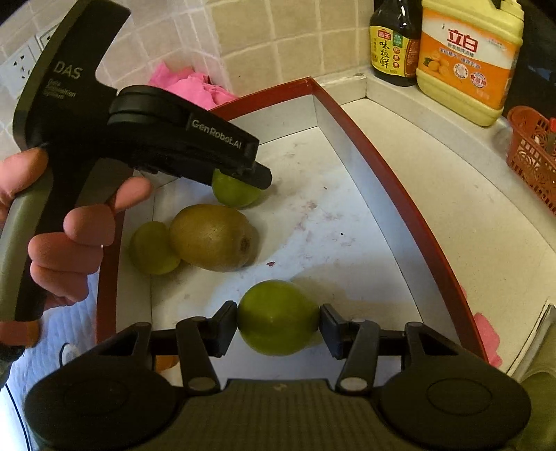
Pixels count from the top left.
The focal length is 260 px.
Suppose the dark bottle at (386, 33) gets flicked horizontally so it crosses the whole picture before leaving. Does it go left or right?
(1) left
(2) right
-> (1)
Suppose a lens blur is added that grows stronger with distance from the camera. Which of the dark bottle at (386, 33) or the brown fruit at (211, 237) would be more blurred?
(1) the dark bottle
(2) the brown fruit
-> (1)
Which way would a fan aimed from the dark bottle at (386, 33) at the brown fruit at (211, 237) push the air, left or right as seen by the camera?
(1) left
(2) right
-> (1)
